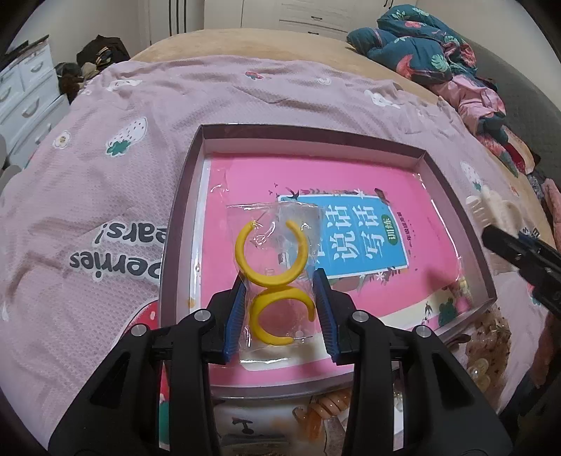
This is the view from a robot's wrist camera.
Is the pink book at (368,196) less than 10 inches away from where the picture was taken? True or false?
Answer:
true
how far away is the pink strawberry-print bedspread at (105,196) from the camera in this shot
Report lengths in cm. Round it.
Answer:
16
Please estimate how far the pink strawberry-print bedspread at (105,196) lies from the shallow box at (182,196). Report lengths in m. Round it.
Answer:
0.10
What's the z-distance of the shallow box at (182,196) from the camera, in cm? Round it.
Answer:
15
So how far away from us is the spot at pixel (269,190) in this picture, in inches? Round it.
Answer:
8
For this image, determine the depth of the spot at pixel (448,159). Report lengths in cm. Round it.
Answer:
30
